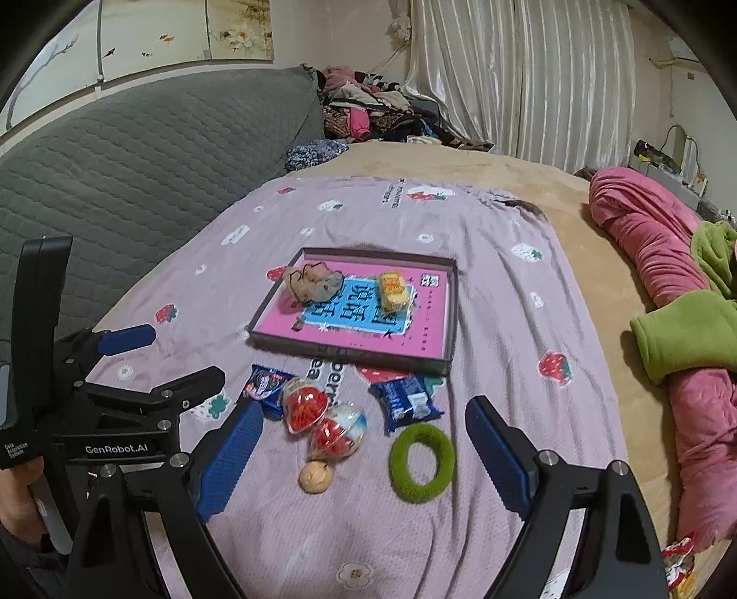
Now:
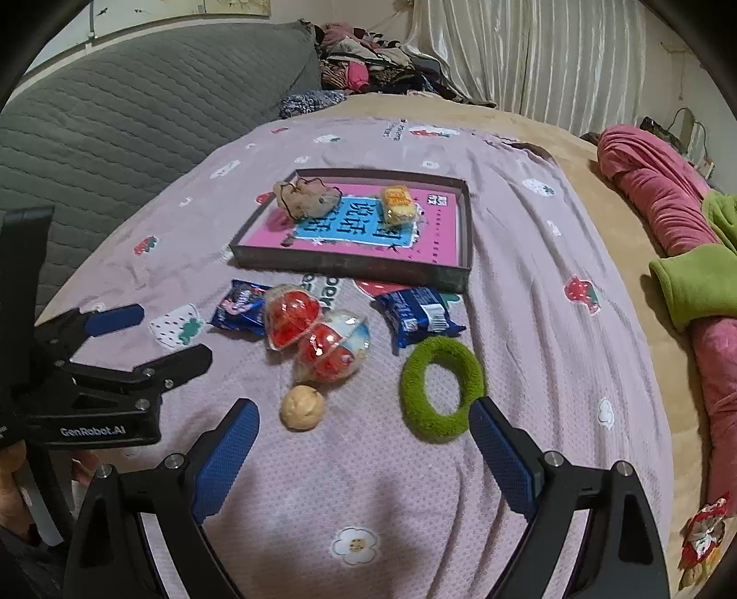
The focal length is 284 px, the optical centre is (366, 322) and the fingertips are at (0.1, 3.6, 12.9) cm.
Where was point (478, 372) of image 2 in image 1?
[451, 452]
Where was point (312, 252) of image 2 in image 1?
[318, 343]
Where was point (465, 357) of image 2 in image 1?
[440, 440]
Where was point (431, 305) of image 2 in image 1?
[416, 395]
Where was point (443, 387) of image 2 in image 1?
[423, 461]
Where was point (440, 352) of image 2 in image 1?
[421, 436]
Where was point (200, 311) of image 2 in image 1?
[225, 389]
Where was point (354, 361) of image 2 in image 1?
[354, 444]
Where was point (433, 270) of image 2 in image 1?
[421, 360]
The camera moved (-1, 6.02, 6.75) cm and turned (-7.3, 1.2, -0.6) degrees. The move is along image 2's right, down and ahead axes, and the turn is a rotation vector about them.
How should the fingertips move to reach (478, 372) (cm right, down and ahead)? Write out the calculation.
Same point in image 1: (451, 452)
Lens distortion: too large to triangulate
Depth by eye ≈ 21.7 cm
Right of the camera ≈ 9.2 cm
Down from the camera ≈ 4.2 cm
Offset = (right, down, depth) - fingertips = (9.2, 4.2, 21.7) - (0.1, 3.6, 12.9) = (9.1, 0.6, 8.8) cm
Between the fingers? no
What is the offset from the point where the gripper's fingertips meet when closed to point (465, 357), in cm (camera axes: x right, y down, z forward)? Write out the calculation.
Same point in image 1: (440, 440)
Lens distortion: too large to triangulate
Depth by eye ≈ 22.5 cm
Right of the camera ≈ 8.3 cm
Down from the camera ≈ 2.9 cm
Offset = (right, down, depth) - fingertips = (8.3, 2.9, 22.5) - (0.1, 3.6, 12.9) = (8.2, -0.7, 9.6) cm
Between the fingers? no
